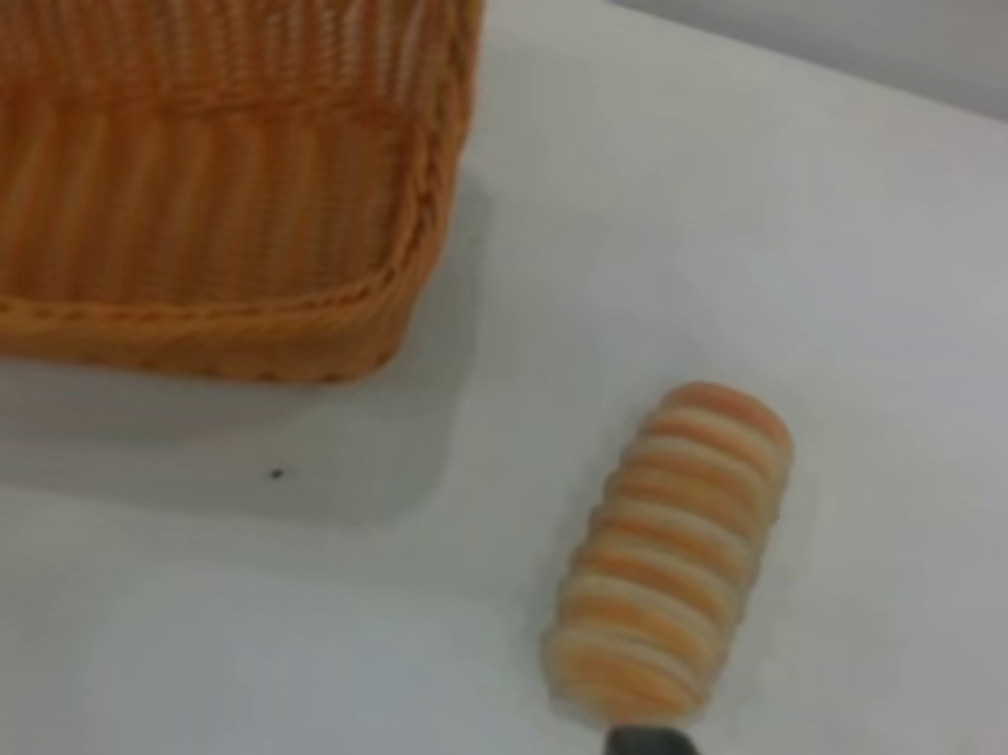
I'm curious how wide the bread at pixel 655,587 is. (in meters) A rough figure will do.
About 0.06 meters
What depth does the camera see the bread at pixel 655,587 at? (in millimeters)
About 456 millimeters
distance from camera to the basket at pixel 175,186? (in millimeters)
About 596 millimeters
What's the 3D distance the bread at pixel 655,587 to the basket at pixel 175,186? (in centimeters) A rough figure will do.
About 30 centimeters
